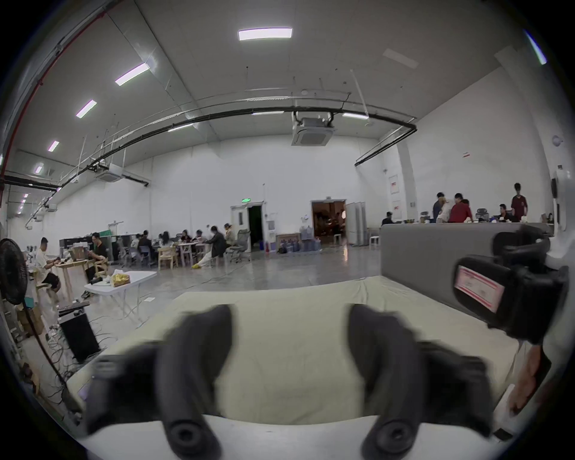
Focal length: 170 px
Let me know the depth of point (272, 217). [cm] Looks like 725.1 cm.
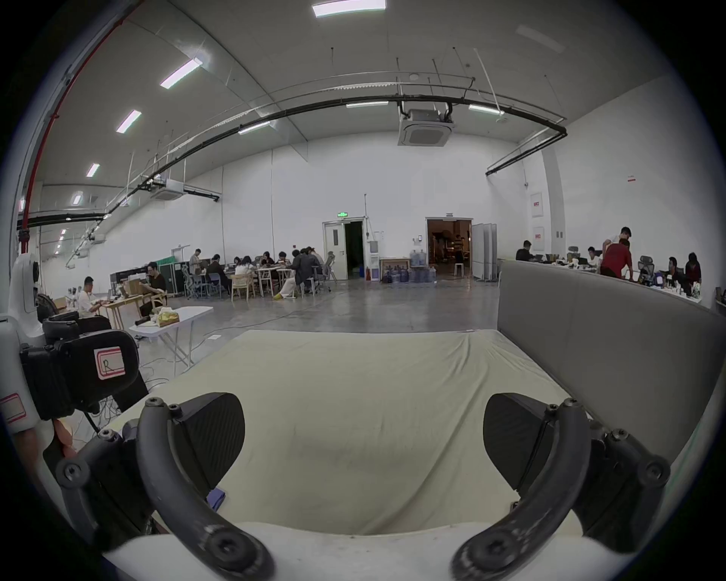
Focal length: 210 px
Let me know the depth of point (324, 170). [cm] Looks like 673.0 cm.
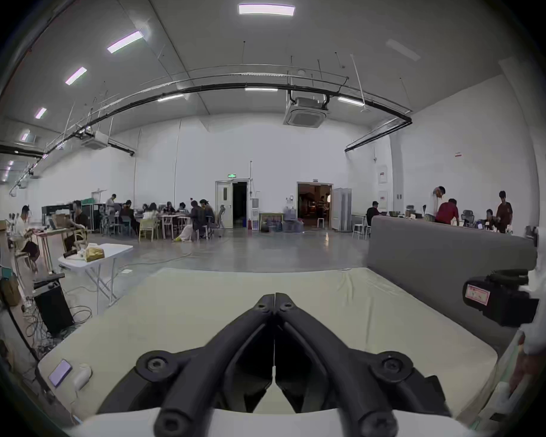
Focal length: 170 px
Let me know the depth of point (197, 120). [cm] Looks like 659.0 cm.
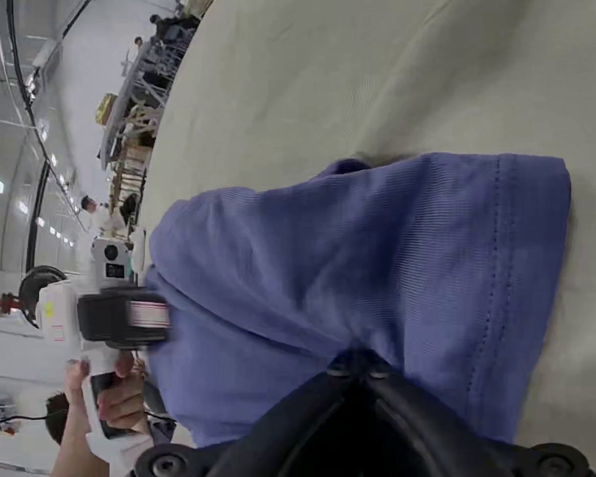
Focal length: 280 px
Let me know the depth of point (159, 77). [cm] Looks like 696.9 cm.
